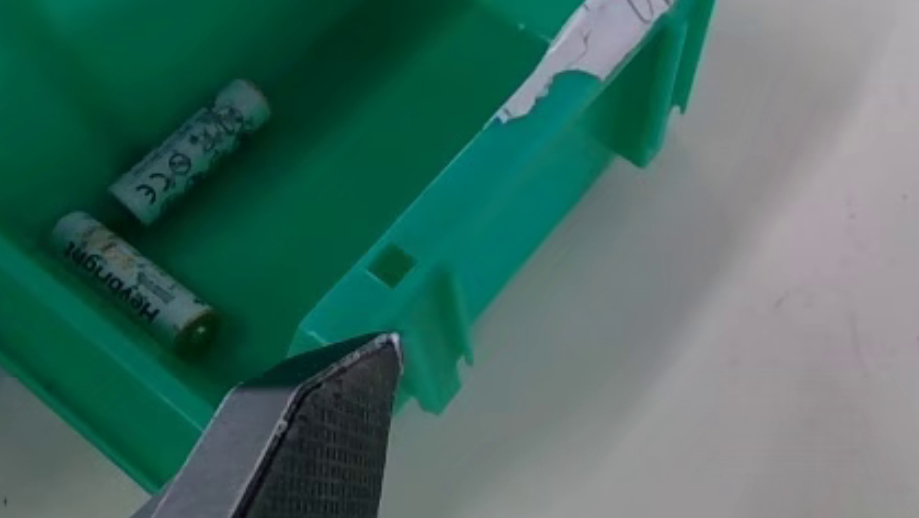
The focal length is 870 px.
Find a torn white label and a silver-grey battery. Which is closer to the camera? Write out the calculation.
Torn white label: pixel (606, 31), depth ≈ 19.5 cm
Silver-grey battery: pixel (93, 251), depth ≈ 21.9 cm
Depths: 19.5 < 21.9
Closer to the camera: torn white label
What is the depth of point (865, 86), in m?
0.28
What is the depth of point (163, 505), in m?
0.07
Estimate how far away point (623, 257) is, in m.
0.25
